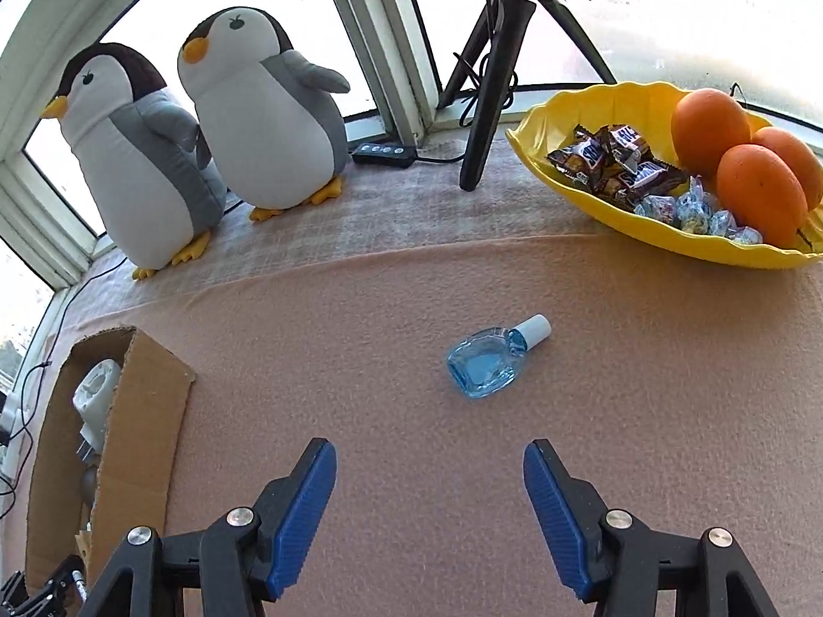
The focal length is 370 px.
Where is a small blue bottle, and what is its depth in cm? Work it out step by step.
Pixel: (484, 361)
Edges: (488, 328), (516, 376)
Apparent span = sqrt((516 - 488)^2 + (376 - 328)^2) = 56 px
True span: about 2.8 cm
Distance from the camera = focal length * true span / apparent span = 370 * 2.8 / 56 = 18.5 cm
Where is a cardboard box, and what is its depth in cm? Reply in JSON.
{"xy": [150, 399], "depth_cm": 19.4}
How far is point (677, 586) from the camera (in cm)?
5.7
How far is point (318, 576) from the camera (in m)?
0.15
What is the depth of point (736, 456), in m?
0.13
